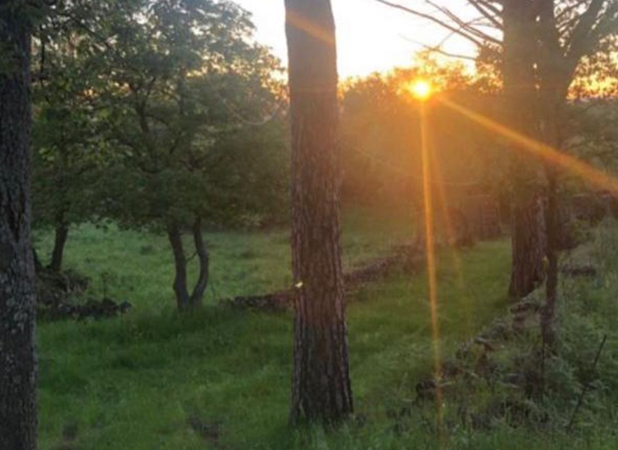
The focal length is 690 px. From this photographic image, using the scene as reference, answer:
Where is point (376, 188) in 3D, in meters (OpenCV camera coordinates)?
(3.30, -1.81, 33.36)

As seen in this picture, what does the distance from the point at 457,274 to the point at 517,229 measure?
14.6 feet

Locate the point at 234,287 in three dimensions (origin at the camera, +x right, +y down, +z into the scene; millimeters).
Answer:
(-1913, 1603, 18380)

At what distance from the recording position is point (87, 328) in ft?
44.3

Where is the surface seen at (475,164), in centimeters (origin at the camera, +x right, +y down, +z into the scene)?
(262, -94, 1057)

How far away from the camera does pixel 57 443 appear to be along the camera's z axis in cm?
790

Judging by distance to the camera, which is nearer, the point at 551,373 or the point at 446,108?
the point at 551,373

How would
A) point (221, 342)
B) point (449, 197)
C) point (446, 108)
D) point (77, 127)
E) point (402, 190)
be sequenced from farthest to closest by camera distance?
point (402, 190) → point (449, 197) → point (446, 108) → point (221, 342) → point (77, 127)

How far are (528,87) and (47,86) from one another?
603cm

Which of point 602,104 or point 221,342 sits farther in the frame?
point 221,342

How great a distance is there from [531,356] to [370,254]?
14.8 m

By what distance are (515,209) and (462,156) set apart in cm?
155

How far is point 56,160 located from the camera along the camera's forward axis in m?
13.6

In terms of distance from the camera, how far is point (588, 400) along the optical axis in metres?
6.83

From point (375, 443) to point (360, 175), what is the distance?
27.7 meters

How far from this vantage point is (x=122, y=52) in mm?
5771

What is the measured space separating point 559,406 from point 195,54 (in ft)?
28.3

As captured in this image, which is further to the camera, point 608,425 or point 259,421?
point 259,421

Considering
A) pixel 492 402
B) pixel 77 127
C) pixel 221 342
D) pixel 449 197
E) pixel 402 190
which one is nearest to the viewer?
pixel 77 127

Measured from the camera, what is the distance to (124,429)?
26.8ft

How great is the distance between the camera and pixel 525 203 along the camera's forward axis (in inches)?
390

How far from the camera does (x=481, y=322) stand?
12744 mm

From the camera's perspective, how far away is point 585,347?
8215 mm
